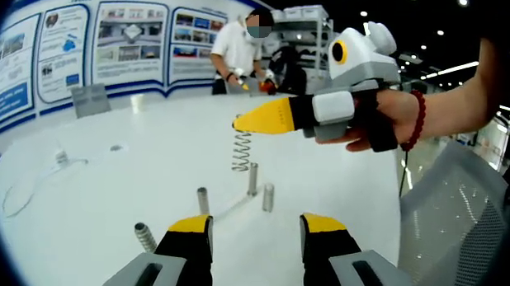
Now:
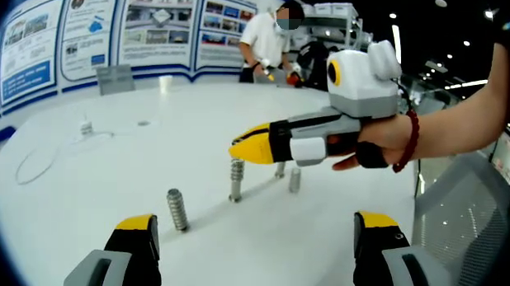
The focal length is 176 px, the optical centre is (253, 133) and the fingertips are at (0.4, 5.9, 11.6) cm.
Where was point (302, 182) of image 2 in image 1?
[275, 199]
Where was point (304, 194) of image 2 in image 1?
[278, 212]
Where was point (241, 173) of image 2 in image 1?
[206, 200]
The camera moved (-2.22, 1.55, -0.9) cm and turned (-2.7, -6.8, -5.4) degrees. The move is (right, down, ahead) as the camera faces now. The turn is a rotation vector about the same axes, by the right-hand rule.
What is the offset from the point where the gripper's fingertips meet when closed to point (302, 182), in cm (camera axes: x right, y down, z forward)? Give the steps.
Same point in image 1: (275, 199)
Lens distortion: too large to triangulate
Depth by eye ≈ 27.3 cm
Right of the camera ≈ 8.0 cm
Down from the camera ≈ 8.0 cm
Offset = (right, down, depth) - fingertips = (8.0, 8.0, 27.3) - (0.4, 5.9, 11.6) = (7.6, 2.1, 15.7) cm
Between the fingers? no
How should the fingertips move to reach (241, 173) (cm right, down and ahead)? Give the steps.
Same point in image 1: (206, 200)
Lens distortion: too large to triangulate
Depth by eye ≈ 20.2 cm
Right of the camera = (x - centre x) × depth / focal length = (241 - 253) × 20.2 / 176 = -1.4 cm
Down from the camera = (y - centre y) × depth / focal length = (173 - 133) × 20.2 / 176 = 4.6 cm
Offset = (right, down, depth) - fingertips = (-1.4, 4.6, 20.2) - (0.4, 5.9, 11.6) = (-1.8, -1.3, 8.6) cm
Between the fingers? no
